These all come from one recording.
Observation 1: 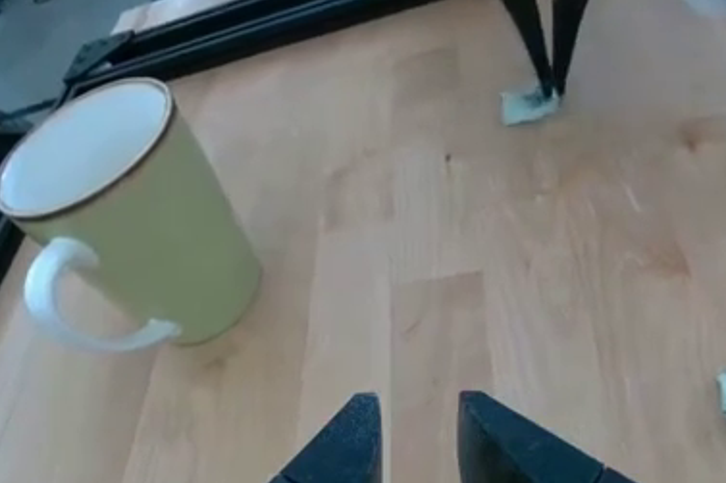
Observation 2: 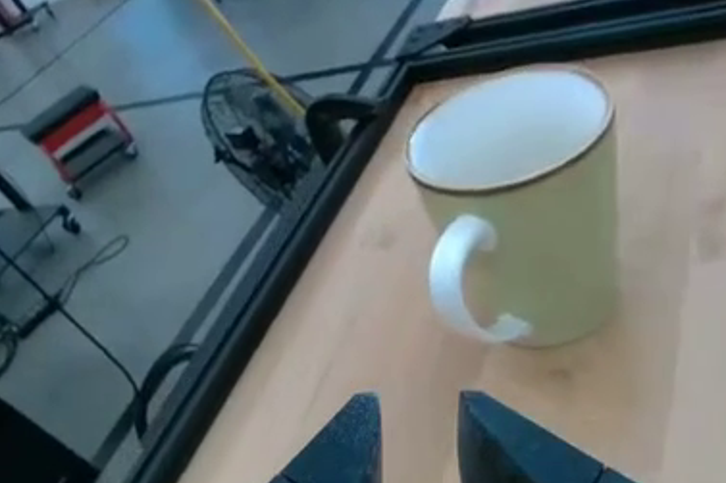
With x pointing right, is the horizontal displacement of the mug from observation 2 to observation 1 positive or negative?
negative
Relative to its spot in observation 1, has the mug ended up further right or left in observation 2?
right
